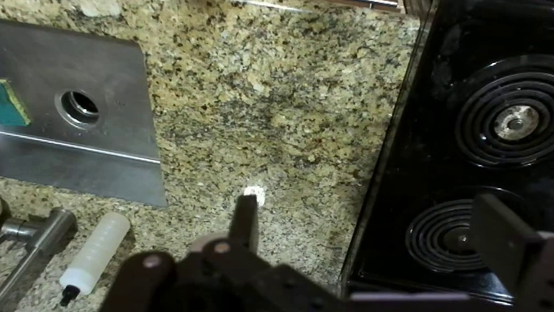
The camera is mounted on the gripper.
How much distance separates the camera from the sink @ (107,68)?
Approximately 80.4 centimetres.

How much distance separates the camera from the point at (254,94)?
Approximately 61.5 centimetres.

How much distance separates the camera from the granite counter @ (279,94)?
Approximately 60.6 centimetres.

How much distance separates the camera from the black stove @ (430,154)?
Approximately 56.0 centimetres.

